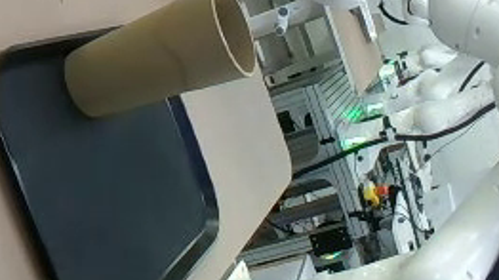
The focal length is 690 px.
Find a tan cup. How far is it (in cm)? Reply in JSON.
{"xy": [193, 44], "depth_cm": 54.9}
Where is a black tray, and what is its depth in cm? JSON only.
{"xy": [117, 193], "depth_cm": 64.1}
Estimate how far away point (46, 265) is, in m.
0.51
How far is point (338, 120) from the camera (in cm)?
253.8
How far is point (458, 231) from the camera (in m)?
0.98
